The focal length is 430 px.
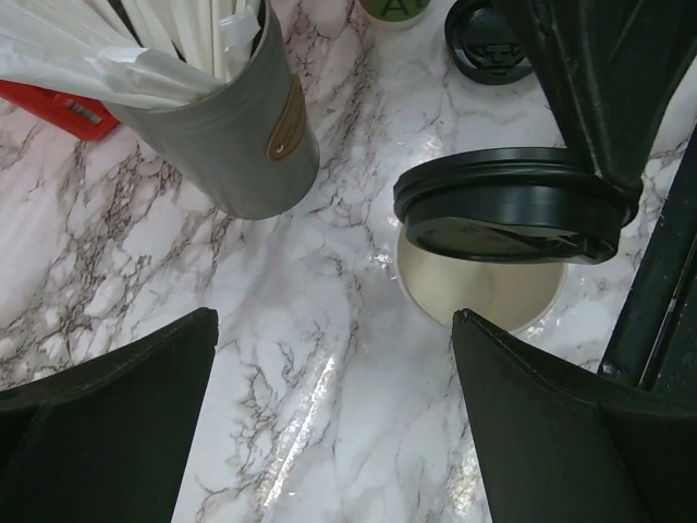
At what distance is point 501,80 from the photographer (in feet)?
1.140

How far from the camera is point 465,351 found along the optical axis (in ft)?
0.441

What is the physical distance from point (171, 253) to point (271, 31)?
8.22 inches

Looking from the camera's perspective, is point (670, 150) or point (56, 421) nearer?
point (56, 421)

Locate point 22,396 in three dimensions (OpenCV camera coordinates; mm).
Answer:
(-59, 23, 76)

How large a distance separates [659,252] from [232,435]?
351 millimetres

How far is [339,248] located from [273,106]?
0.130 metres

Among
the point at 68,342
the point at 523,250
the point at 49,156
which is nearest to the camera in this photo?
the point at 523,250

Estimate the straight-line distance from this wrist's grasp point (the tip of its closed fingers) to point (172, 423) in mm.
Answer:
59

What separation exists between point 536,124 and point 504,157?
261 millimetres

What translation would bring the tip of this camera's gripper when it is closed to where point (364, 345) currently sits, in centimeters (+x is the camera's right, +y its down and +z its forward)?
(1.6, 4.1, 17.5)

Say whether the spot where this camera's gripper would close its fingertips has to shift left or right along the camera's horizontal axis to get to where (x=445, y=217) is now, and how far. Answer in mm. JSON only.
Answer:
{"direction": "right", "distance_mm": 37}

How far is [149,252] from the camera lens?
1.166 feet

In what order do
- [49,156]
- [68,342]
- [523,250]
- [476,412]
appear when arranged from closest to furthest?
[476,412] < [523,250] < [68,342] < [49,156]

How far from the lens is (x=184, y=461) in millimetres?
123

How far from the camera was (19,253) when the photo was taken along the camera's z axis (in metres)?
0.366

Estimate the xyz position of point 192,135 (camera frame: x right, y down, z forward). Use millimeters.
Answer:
(-85, -70, 227)

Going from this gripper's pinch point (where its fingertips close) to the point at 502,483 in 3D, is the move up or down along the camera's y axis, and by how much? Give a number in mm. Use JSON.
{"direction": "down", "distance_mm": 34}

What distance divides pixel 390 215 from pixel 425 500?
21.2 centimetres

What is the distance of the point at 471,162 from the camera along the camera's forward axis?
0.131 metres

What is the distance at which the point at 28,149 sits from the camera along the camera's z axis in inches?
15.27

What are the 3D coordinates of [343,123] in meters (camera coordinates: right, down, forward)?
(-0.007, -0.123, 0.365)

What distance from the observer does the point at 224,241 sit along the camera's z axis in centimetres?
35.2

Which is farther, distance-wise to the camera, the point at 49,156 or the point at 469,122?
the point at 49,156

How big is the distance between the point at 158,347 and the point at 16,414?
45 millimetres

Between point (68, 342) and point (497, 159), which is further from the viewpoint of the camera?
point (68, 342)

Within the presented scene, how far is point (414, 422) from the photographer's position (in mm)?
309
